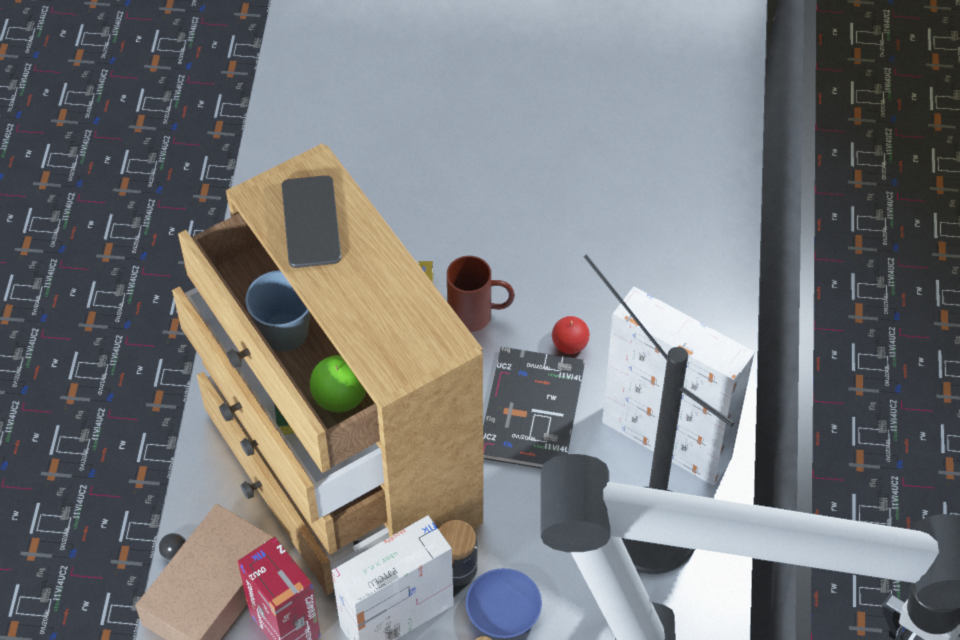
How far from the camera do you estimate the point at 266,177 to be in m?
2.727

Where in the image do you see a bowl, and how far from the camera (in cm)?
[503, 603], 288.7 cm

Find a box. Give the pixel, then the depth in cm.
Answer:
(395,584), 271.8 cm

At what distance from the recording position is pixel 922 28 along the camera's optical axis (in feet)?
15.232

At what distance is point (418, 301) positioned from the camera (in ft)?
8.573

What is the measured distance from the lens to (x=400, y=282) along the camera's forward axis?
2630 millimetres

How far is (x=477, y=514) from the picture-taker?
2.929 m

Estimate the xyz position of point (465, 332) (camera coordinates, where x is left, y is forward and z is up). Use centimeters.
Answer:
(1.9, 258.6, -1.6)

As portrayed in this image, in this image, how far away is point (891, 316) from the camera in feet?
13.766

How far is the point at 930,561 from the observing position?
2362 millimetres

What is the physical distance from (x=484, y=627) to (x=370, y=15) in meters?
1.211

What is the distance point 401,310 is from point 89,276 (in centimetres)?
181.4

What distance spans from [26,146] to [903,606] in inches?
102.24

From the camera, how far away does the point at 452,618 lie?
2.879m

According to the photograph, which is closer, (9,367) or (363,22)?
(363,22)

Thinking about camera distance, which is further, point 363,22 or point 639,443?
point 363,22

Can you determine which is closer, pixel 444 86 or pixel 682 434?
pixel 682 434

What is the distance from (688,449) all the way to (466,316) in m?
0.419

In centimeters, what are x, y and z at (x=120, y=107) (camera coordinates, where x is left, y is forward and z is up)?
(82.3, 451.9, 48.7)
